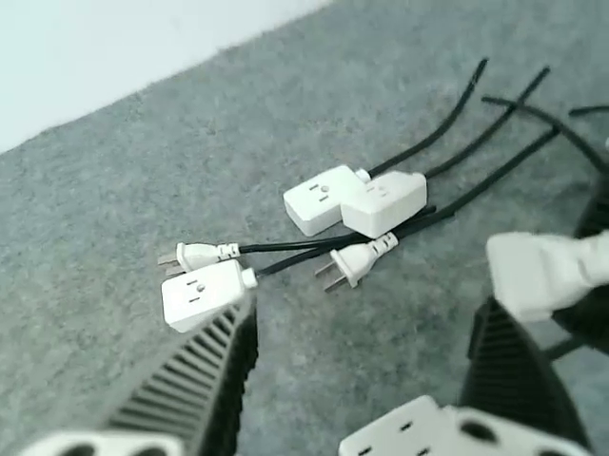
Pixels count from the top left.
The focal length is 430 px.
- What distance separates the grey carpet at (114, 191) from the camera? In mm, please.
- 339 millimetres.
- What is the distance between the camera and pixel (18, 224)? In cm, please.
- 34.3 centimetres.
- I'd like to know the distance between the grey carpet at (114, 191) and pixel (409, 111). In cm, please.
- 23.5 centimetres.
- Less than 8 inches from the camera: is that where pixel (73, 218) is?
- No.
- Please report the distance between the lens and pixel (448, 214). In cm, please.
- 25.9 centimetres.
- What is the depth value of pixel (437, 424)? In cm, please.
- 18.7 centimetres.
